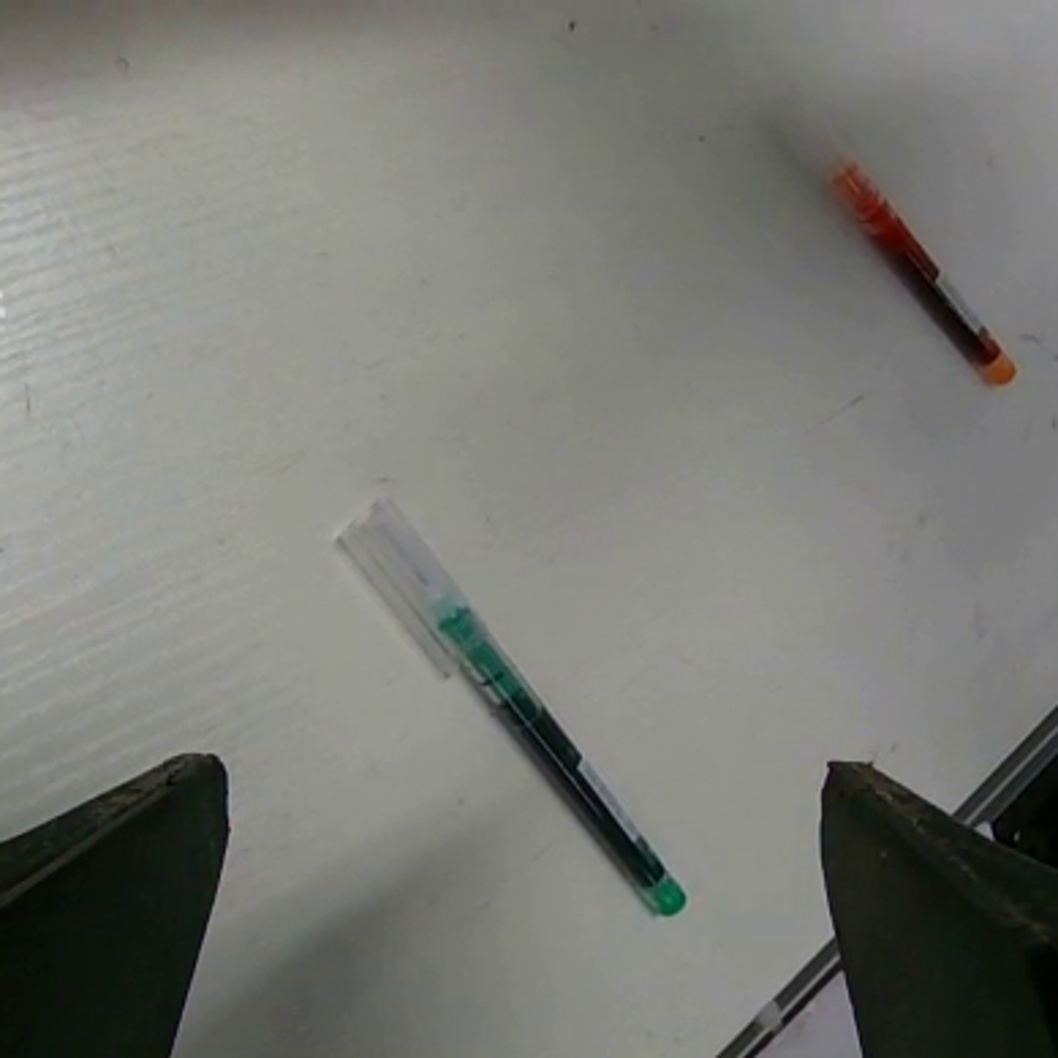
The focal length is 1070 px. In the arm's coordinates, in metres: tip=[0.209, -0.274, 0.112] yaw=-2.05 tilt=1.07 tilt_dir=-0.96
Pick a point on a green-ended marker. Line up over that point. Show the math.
Green-ended marker: pixel (379, 542)
Going straight down, the gripper lands at: (234, 743)
Offset right in the picture ≈ 0.032 m
Offset up in the picture ≈ 0.045 m
Picture right, in the arm's axes = (cos(yaw), sin(yaw)) = (cos(-2.05), sin(-2.05)) = (-0.461, -0.887)
Picture up, in the arm's axes = (-sin(yaw), cos(yaw)) = (0.887, -0.461)
Move = offset right × picture right + offset up × picture up = 0.032 × (-0.461, -0.887) + 0.045 × (0.887, -0.461) = (0.025, -0.049) m
Goal = tip + move = (0.209, -0.274) + (0.025, -0.049) = (0.234, -0.323) m
Length of the move = √(0.025² + (-0.049)²) = 0.055 m
Lined up before moving (within 0.02 m)? 0.055 ≥ 0.02, so no
